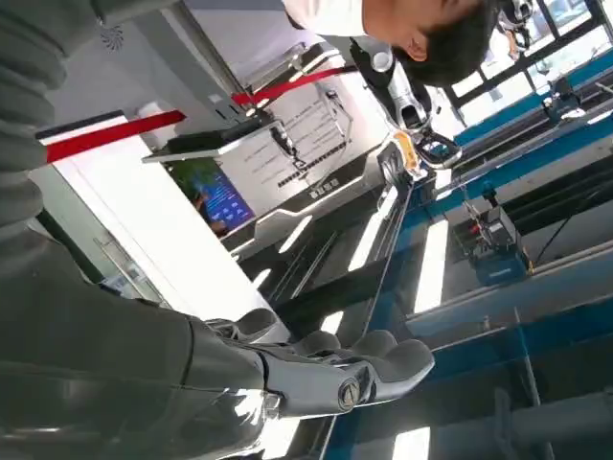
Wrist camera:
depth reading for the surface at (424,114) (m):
1.95
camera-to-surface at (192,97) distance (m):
1.42
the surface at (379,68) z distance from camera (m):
1.83
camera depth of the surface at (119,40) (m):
1.42
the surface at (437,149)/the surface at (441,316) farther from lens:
surface at (441,316)
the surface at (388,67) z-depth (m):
1.83
